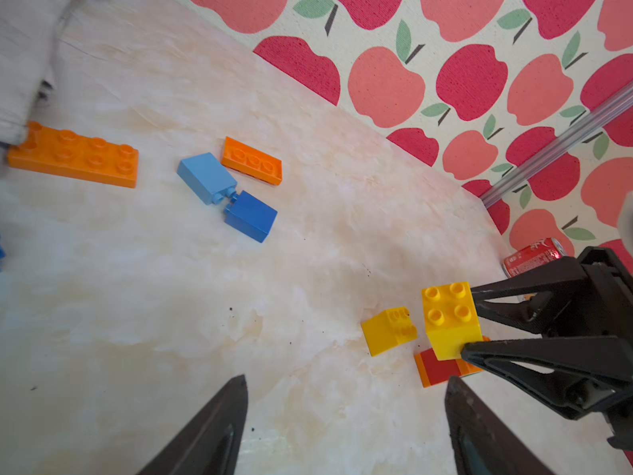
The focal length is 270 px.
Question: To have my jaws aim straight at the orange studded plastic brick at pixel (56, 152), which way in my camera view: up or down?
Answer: Up

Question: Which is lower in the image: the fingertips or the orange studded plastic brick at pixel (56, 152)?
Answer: The fingertips

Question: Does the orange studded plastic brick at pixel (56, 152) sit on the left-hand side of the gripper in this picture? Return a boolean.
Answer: True

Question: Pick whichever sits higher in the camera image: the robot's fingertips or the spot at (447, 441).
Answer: The robot's fingertips

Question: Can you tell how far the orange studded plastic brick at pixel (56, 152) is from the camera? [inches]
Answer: 7.1 in

